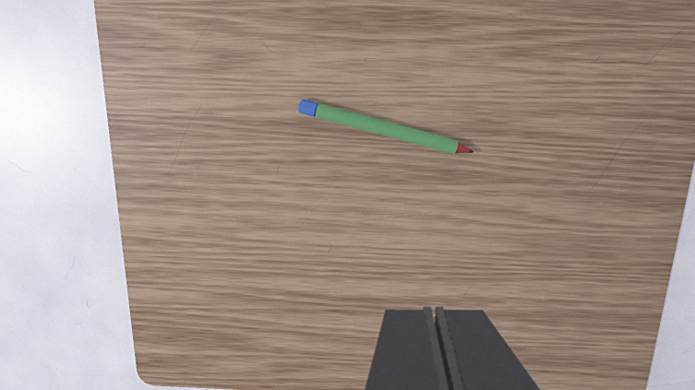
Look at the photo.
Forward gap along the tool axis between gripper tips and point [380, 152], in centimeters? 26.0 centimeters from the fingertips.
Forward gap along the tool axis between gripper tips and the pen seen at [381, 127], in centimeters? 25.0 centimeters from the fingertips.
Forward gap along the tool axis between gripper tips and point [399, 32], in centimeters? 25.9 centimeters from the fingertips.
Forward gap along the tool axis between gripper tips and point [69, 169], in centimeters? 26.8 centimeters from the fingertips.
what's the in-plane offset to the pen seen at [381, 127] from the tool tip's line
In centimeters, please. Shift 0.8 centimeters to the left and 0.6 centimeters up.
